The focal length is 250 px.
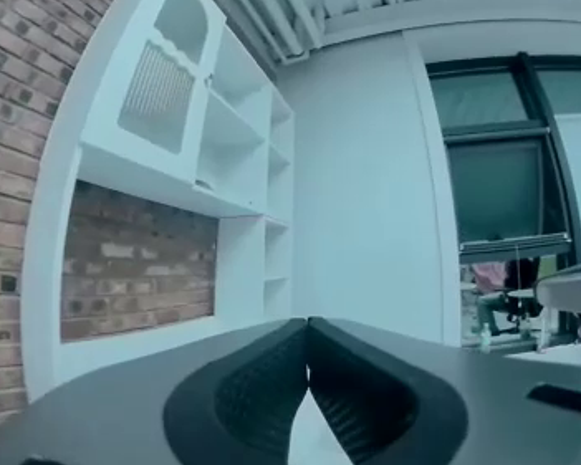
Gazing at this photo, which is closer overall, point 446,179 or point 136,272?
point 136,272

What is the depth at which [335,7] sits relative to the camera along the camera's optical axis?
54.35 inches

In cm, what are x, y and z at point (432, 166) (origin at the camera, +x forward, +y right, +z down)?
(123.5, 79.6, -35.8)

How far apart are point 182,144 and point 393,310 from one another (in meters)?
1.221

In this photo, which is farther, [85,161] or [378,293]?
[378,293]

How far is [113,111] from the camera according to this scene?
386mm

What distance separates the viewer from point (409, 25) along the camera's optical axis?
1.265 meters

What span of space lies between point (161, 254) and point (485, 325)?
5.778 ft

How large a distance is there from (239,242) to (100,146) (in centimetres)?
66.4

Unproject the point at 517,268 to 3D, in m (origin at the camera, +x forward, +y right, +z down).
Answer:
(1.261, 1.442, 0.275)

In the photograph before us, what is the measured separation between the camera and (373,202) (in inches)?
52.66

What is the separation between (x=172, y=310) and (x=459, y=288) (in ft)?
4.336

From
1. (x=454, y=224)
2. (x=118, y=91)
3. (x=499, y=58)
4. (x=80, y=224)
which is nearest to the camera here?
(x=118, y=91)

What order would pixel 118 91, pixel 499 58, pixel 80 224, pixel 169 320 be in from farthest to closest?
pixel 499 58
pixel 169 320
pixel 80 224
pixel 118 91

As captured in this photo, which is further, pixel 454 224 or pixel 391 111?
pixel 391 111

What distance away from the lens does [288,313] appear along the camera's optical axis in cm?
115.3

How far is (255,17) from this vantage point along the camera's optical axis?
3.806ft

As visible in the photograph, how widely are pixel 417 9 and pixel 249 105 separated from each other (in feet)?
4.798

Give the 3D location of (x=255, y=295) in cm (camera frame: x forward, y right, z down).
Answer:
(94.4, -13.2, 24.0)

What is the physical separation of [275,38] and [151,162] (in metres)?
1.437

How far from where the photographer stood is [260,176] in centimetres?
98.0

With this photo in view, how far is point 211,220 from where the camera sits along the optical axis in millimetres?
1110

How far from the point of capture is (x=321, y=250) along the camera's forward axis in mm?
1408
